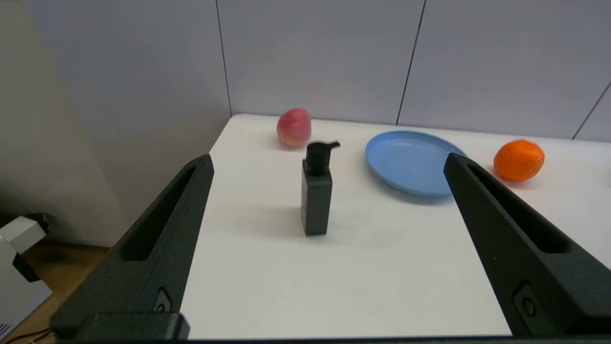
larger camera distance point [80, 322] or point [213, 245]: point [213, 245]
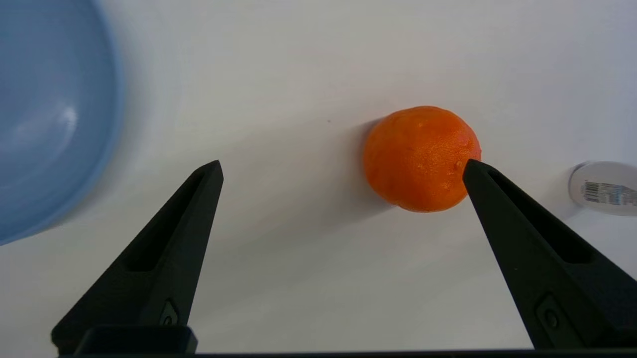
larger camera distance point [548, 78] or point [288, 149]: point [548, 78]
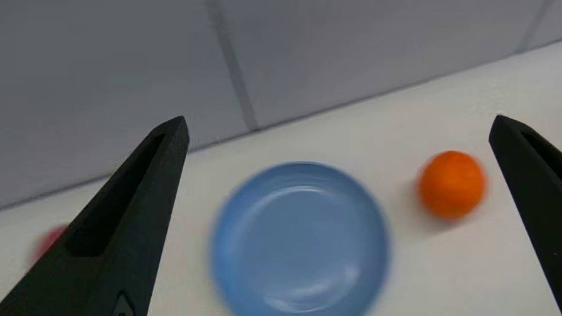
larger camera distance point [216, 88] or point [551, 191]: point [216, 88]
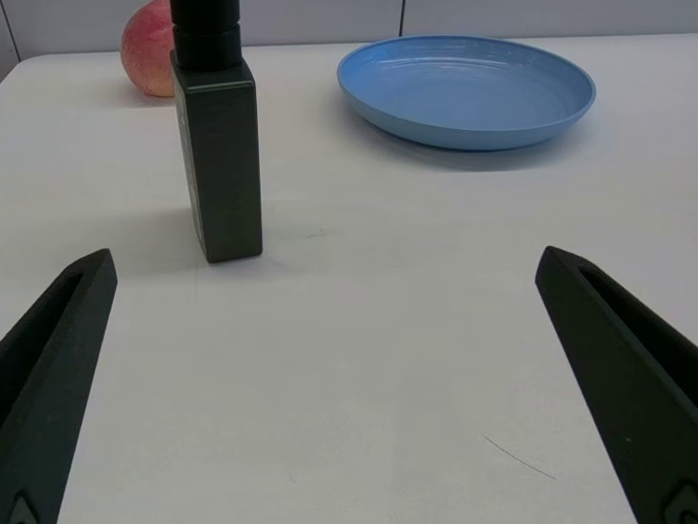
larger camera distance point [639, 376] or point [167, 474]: point [167, 474]
